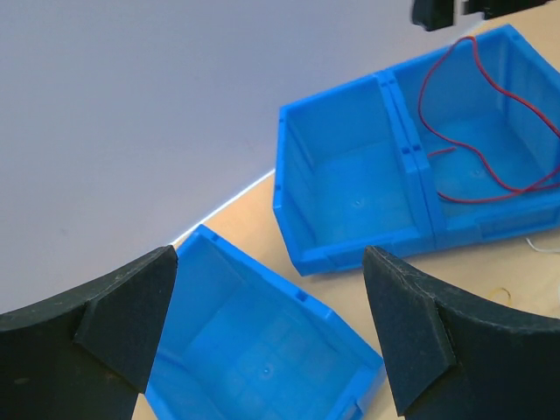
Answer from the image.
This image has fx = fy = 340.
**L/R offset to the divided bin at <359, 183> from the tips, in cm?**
11.7 cm right or so.

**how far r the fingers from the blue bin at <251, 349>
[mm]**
I estimate 281 mm.

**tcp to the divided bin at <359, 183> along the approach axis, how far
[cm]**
26.2 cm from the fingertips.

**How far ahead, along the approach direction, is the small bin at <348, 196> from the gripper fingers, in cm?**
Around 24.2 cm forward.

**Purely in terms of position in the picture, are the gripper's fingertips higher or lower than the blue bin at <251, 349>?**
The gripper's fingertips are higher in the picture.

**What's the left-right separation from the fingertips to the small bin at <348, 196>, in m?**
Should be 0.100 m right.

